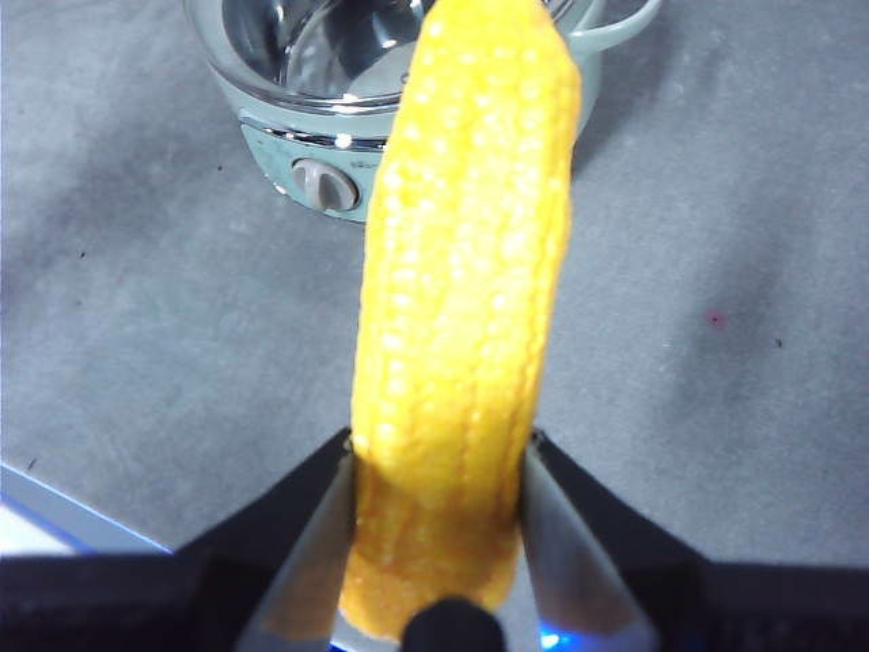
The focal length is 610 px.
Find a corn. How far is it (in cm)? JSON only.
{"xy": [462, 284], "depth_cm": 10.8}
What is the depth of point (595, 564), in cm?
8.7
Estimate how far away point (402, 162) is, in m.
0.107
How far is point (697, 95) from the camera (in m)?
0.429
